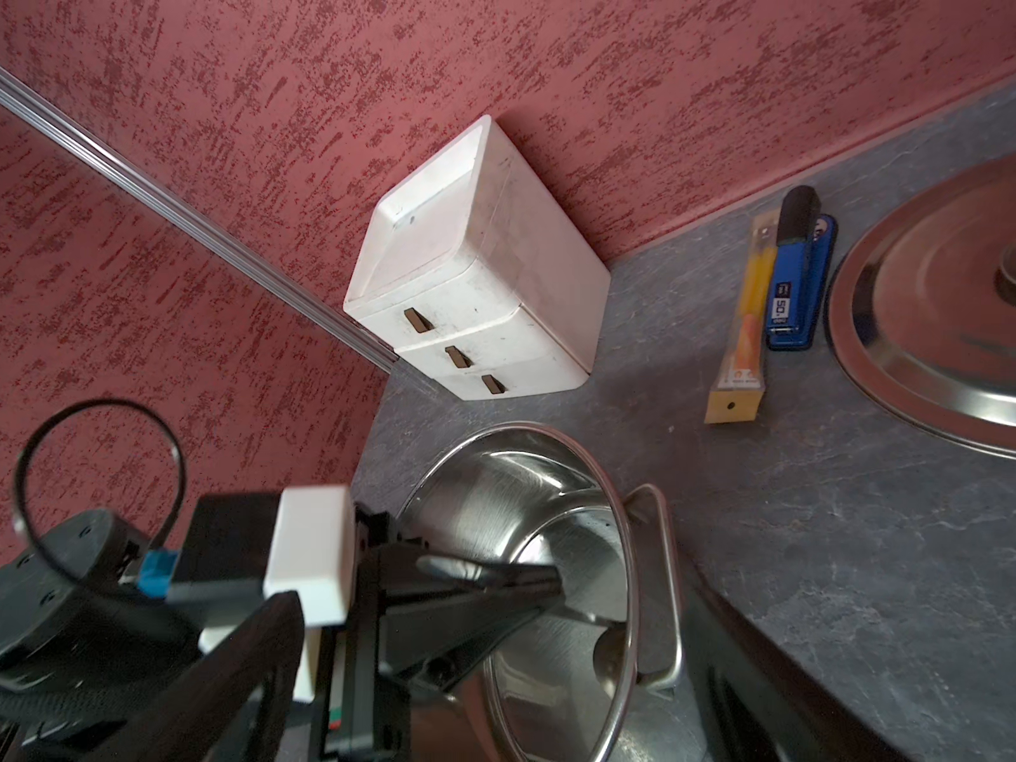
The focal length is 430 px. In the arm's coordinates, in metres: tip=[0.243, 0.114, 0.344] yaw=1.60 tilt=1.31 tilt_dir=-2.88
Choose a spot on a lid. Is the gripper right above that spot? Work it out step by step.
Lid: pixel (965, 297)
Where the gripper would land: (830, 748)
Error right in the picture ≈ 0.212 m
Error up in the picture ≈ 0.241 m
Picture right, in the arm's axes = (cos(yaw), sin(yaw)) = (cos(1.60), sin(1.60)) = (-0.029, 1.000)
Picture up, in the arm's axes = (-sin(yaw), cos(yaw)) = (-1.000, -0.029)
Move = error right × picture right + error up × picture up = 0.212 × (-0.029, 1.000) + 0.241 × (-1.000, -0.029) = (-0.247, 0.205) m
Goal = tip + move = (0.243, 0.114) + (-0.247, 0.205) = (-0.004, 0.319) m
Length of the move = √((-0.247)² + 0.205²) = 0.321 m
Lined up (within 0.02 m)? 0.321 ≥ 0.02, so no
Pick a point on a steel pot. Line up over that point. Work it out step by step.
Steel pot: pixel (516, 498)
Where the gripper would land: (830, 748)
Error right in the picture ≈ -0.189 m
Error up in the picture ≈ 0.201 m
Picture right, in the arm's axes = (cos(yaw), sin(yaw)) = (cos(1.60), sin(1.60)) = (-0.029, 1.000)
Picture up, in the arm's axes = (-sin(yaw), cos(yaw)) = (-1.000, -0.029)
Move = error right × picture right + error up × picture up = -0.189 × (-0.029, 1.000) + 0.201 × (-1.000, -0.029) = (-0.196, -0.195) m
Goal = tip + move = (0.243, 0.114) + (-0.196, -0.195) = (0.047, -0.081) m
Length of the move = √((-0.196)² + (-0.195)²) = 0.276 m
Lined up before moving (within 0.02 m)? 0.276 ≥ 0.02, so no
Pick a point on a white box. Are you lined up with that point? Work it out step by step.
White box: pixel (478, 255)
Where the gripper would land: (830, 748)
Error right in the picture ≈ -0.103 m
Error up in the picture ≈ 0.365 m
Picture right, in the arm's axes = (cos(yaw), sin(yaw)) = (cos(1.60), sin(1.60)) = (-0.029, 1.000)
Picture up, in the arm's axes = (-sin(yaw), cos(yaw)) = (-1.000, -0.029)
Move = error right × picture right + error up × picture up = -0.103 × (-0.029, 1.000) + 0.365 × (-1.000, -0.029) = (-0.362, -0.114) m
Goal = tip + move = (0.243, 0.114) + (-0.362, -0.114) = (-0.119, 0.000) m
Length of the move = √((-0.362)² + (-0.114)²) = 0.380 m
Lined up (within 0.02 m)? 0.380 ≥ 0.02, so no
